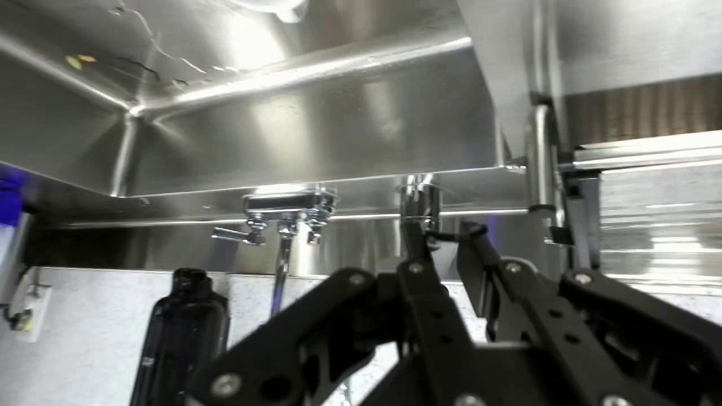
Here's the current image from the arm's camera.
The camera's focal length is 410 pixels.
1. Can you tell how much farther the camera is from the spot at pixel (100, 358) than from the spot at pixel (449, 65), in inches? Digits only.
16.4
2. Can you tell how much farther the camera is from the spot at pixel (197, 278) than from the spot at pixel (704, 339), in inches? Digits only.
22.9
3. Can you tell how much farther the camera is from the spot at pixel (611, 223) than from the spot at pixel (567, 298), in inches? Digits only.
9.7
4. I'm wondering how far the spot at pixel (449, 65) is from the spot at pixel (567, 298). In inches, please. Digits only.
15.9
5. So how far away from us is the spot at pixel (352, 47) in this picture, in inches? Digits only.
20.4
